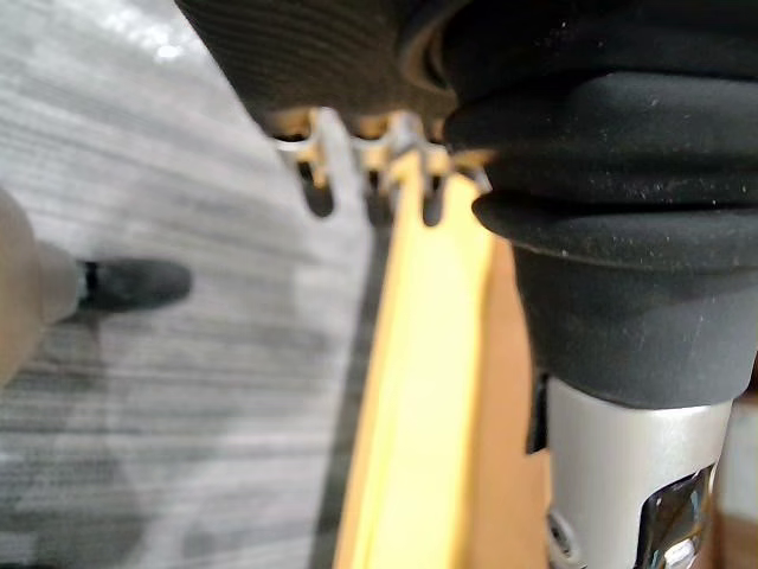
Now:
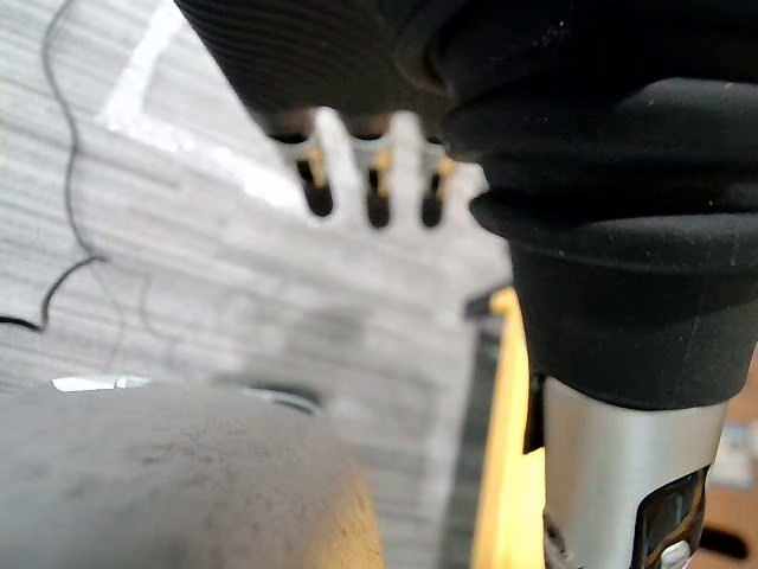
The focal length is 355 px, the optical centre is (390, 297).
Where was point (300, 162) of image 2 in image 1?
on the gripper
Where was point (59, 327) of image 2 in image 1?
out of view
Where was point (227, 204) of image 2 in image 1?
[33, 19]
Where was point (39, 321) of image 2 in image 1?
out of view
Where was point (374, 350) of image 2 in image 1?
[256, 223]
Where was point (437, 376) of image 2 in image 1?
[331, 254]
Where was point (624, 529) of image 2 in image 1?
on the gripper
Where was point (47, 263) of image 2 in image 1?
out of view
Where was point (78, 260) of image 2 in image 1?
out of view
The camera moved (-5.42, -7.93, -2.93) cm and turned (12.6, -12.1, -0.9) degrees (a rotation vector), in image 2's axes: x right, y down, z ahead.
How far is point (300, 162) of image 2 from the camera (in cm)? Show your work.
Match in image 1: it moves with the camera, so can't triangulate
Estimated depth ≈ 16.1 cm
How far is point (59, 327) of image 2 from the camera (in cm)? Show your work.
Match in image 1: out of view, so can't triangulate
Estimated depth ≈ 45.7 cm
